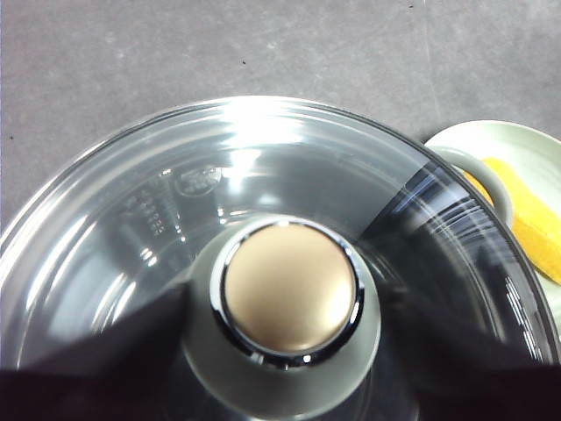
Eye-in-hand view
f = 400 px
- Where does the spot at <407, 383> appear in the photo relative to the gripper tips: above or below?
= below
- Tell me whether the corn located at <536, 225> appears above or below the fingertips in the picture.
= above
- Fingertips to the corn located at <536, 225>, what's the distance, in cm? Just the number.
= 27
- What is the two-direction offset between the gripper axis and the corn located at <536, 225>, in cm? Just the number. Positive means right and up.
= 20, -5
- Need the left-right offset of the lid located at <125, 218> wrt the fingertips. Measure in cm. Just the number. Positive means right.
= -8
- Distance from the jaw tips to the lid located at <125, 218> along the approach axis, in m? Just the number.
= 0.07
